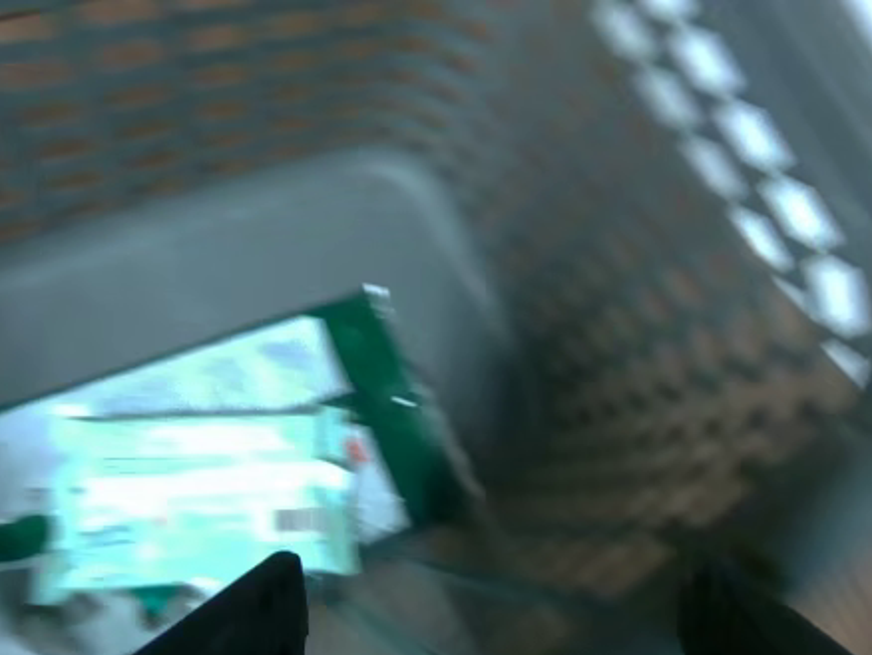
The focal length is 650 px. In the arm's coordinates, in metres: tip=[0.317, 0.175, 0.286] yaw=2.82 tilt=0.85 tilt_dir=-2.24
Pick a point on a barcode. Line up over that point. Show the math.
Barcode: at (307, 518)
Spot straight below the gripper: (295, 579)
Gap right in the picture ≈ 0.000 m
Gap up in the picture ≈ 0.028 m
Picture right, in the arm's axes = (cos(yaw), sin(yaw)) = (cos(2.82), sin(2.82)) = (-0.949, 0.316)
Picture up, in the arm's axes = (-sin(yaw), cos(yaw)) = (-0.316, -0.949)
Move = gap right × picture right + gap up × picture up = 0.000 × (-0.949, 0.316) + 0.028 × (-0.316, -0.949) = (-0.009, -0.027) m
Target = tip + move = (0.317, 0.175) + (-0.009, -0.027) = (0.308, 0.148) m
Distance to move = √((-0.009)² + (-0.027)²) = 0.028 m
Already lined up (within 0.02 m)? 0.028 ≥ 0.02, so no
